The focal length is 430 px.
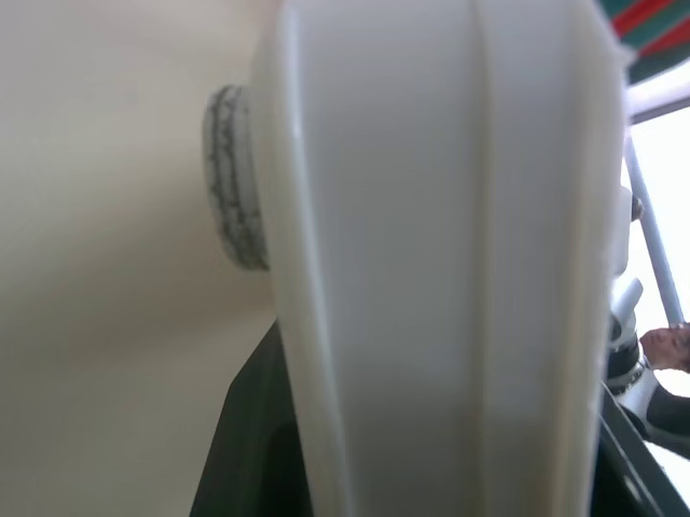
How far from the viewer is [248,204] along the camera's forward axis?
63 millimetres

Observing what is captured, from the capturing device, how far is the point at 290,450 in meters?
0.061
